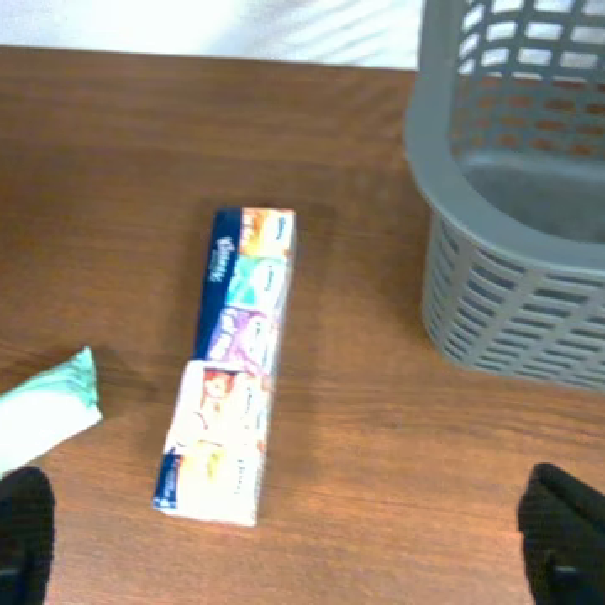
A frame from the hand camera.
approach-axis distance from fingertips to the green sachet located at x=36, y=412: 0.291 m
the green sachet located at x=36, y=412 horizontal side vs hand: left
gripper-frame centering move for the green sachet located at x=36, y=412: left by 0.224 m / down by 0.205 m
